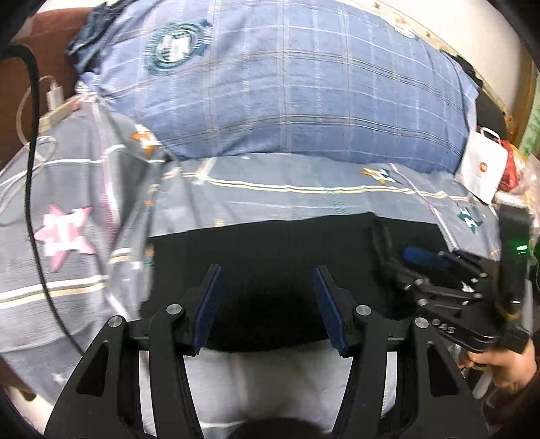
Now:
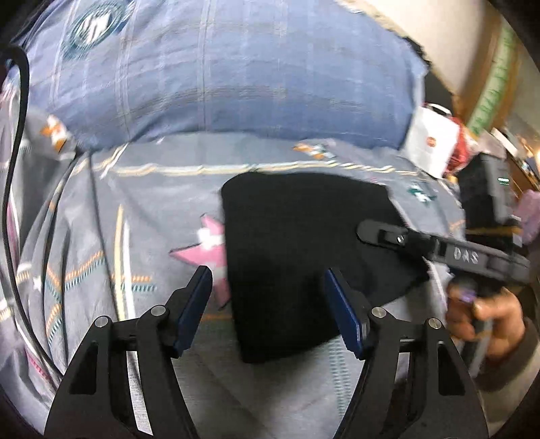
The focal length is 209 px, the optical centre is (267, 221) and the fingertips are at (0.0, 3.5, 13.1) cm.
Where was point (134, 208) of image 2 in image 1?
[230, 215]
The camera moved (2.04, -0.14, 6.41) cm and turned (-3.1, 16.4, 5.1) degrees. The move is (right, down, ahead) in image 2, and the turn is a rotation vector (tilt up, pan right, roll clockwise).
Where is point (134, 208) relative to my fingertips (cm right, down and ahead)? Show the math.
Same point in image 1: (230, 215)
Lens distortion: too large to triangulate
Estimated depth ≈ 20.1 cm
Right of the camera ≈ -15.0 cm
Down from the camera ≈ -1.5 cm
Offset = (right, down, depth) - fingertips = (-15.0, -1.5, 20.1) - (0.0, 3.5, 13.1) = (-15.0, -5.0, 7.0) cm
Is that point where the fingertips would close? no
